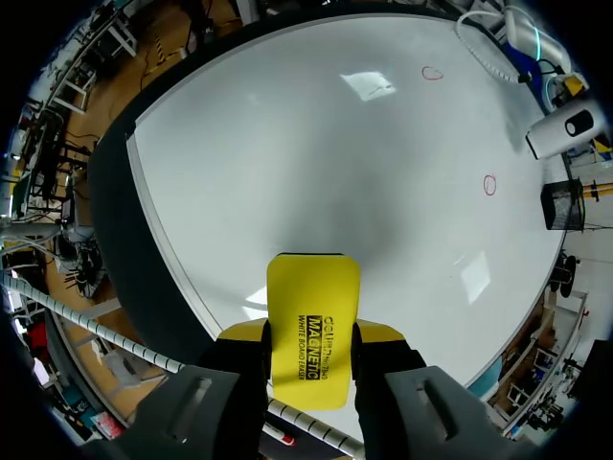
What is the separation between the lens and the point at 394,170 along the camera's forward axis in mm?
167

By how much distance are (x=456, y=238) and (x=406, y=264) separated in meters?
0.067

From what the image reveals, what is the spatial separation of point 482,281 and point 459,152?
0.151 m

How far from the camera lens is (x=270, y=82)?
163 millimetres

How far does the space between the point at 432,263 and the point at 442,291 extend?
0.035 metres

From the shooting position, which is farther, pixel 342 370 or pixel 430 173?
pixel 430 173

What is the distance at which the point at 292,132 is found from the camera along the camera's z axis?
165 millimetres

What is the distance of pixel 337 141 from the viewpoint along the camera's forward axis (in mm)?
165

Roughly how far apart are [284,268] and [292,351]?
4.3 centimetres

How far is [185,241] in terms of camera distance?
0.164m

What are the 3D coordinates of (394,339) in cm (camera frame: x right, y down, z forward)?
(3.7, 4.7, 7.6)

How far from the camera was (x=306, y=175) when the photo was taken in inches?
6.51

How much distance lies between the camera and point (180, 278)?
0.164 metres

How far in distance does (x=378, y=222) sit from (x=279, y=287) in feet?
0.361

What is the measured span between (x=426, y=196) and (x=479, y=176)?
0.093 meters

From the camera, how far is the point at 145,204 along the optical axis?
0.162 meters

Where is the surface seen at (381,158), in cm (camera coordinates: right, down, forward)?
(6.3, -6.9, 16.6)

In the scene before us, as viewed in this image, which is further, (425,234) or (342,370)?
(425,234)

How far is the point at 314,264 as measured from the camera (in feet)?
0.307

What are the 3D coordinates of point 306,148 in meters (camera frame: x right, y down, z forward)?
(-0.004, -0.075, 0.165)
